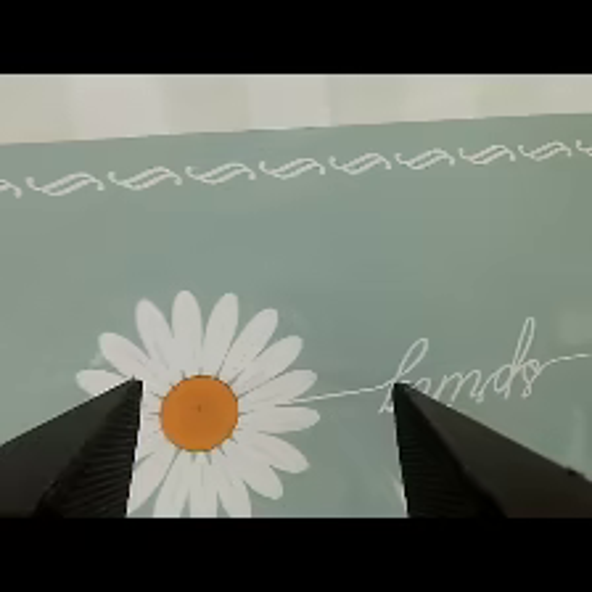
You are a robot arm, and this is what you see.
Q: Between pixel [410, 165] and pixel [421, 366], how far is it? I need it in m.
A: 0.104
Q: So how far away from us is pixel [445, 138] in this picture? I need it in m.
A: 0.321
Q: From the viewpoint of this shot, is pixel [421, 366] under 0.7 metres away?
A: yep
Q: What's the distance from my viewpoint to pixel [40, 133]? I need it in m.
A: 0.274
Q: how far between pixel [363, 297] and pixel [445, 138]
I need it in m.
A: 0.091
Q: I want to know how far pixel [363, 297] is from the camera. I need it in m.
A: 0.320
